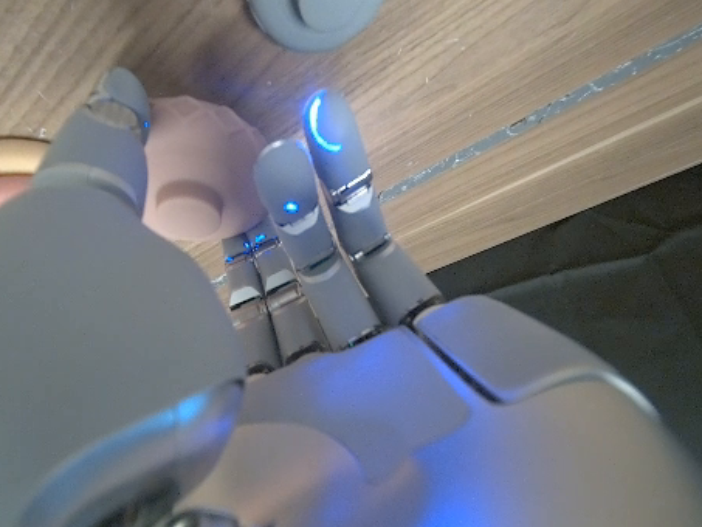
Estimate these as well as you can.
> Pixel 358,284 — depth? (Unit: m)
0.116m
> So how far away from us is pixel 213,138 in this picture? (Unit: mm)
122mm
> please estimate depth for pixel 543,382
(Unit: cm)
6.6cm
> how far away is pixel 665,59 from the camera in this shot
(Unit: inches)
11.0in
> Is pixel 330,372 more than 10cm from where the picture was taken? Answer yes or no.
no
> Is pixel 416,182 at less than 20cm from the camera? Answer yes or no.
no
